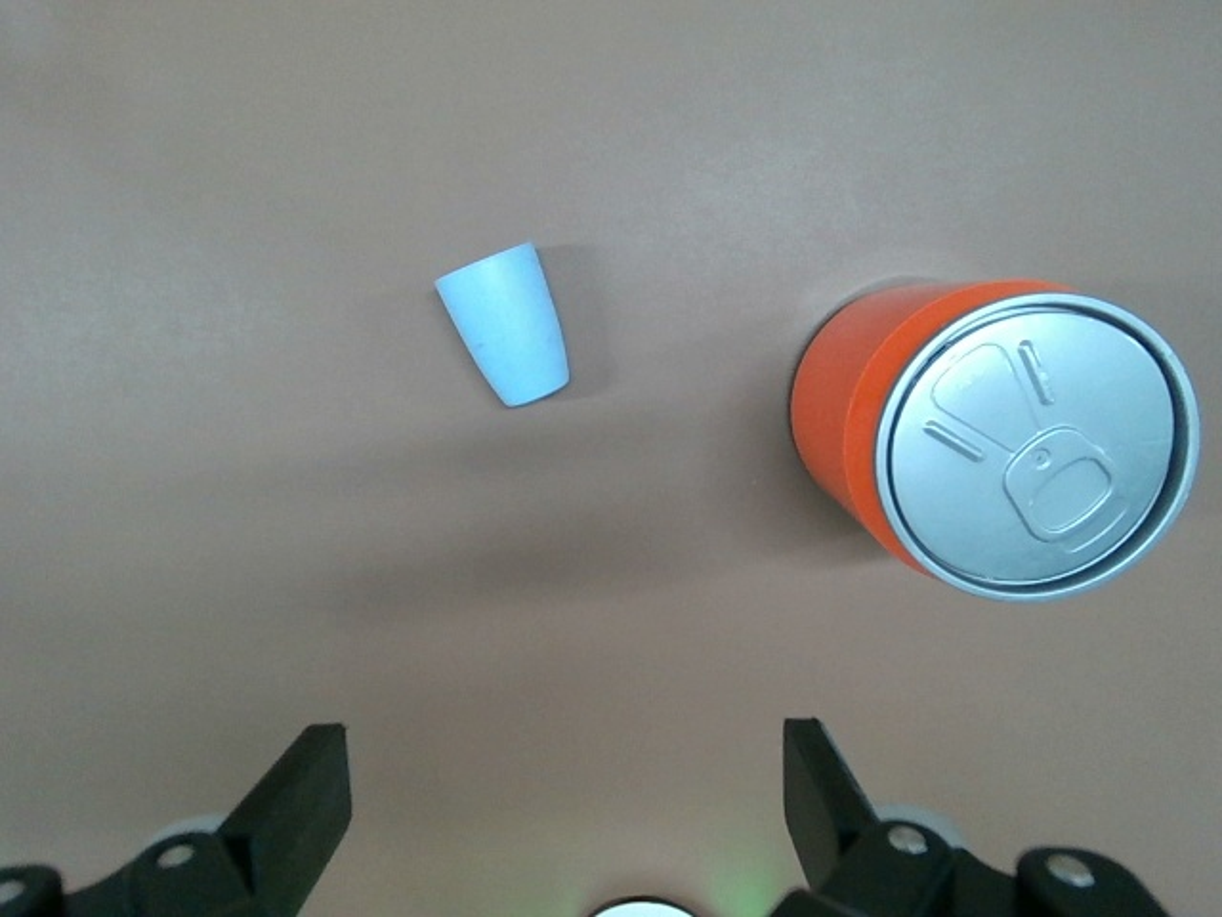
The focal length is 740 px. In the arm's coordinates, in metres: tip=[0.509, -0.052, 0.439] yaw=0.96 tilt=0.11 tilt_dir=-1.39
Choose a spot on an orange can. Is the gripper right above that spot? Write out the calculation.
Orange can: pixel (1003, 425)
Spot straight below the gripper: (640, 427)
Offset right in the image ≈ 0.195 m
Offset up in the image ≈ 0.032 m
Image right, in the arm's axes = (cos(yaw), sin(yaw)) = (cos(0.96), sin(0.96)) = (0.574, 0.819)
Image up, in the arm's axes = (-sin(yaw), cos(yaw)) = (-0.819, 0.574)
Move = offset right * image right + offset up * image up = 0.195 * (0.574, 0.819) + 0.032 * (-0.819, 0.574) = (0.086, 0.178) m
New position = tip + move = (0.509, -0.052) + (0.086, 0.178) = (0.595, 0.126) m
Length of the move = sqrt(0.086^2 + 0.178^2) = 0.198 m
Lined up (within 0.02 m)? 0.198 >= 0.02, so no
